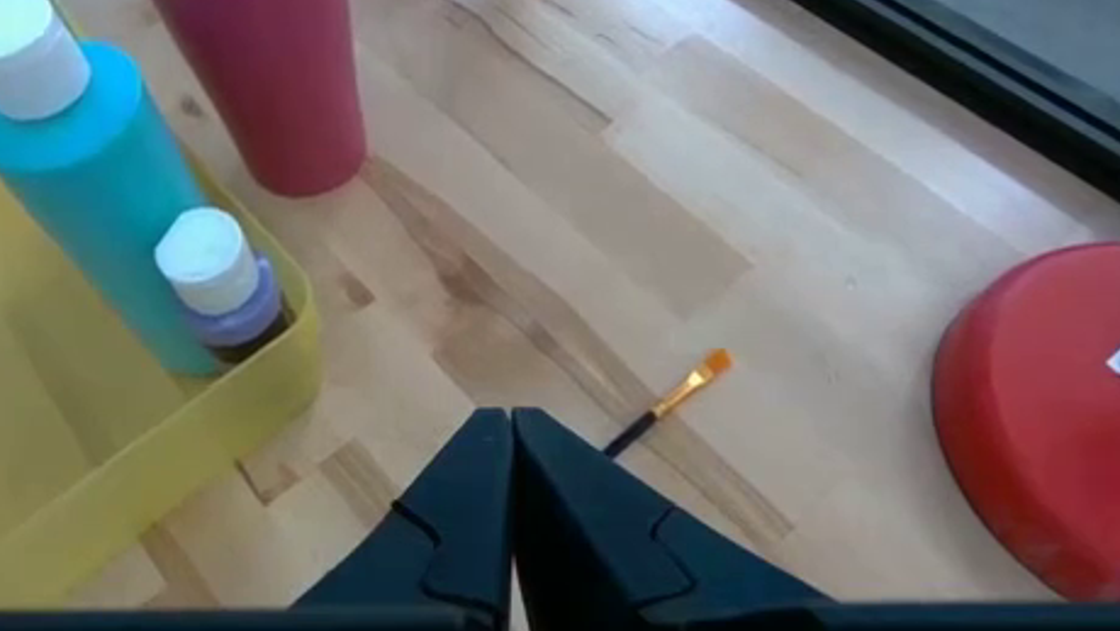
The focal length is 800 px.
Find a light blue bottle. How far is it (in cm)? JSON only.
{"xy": [71, 135], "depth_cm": 20.9}
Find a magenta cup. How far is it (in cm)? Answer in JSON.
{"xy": [254, 15], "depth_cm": 26.8}
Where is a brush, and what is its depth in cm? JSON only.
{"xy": [714, 366], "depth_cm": 31.4}
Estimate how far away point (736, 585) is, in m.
0.062
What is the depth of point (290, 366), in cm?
27.7
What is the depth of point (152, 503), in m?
0.285
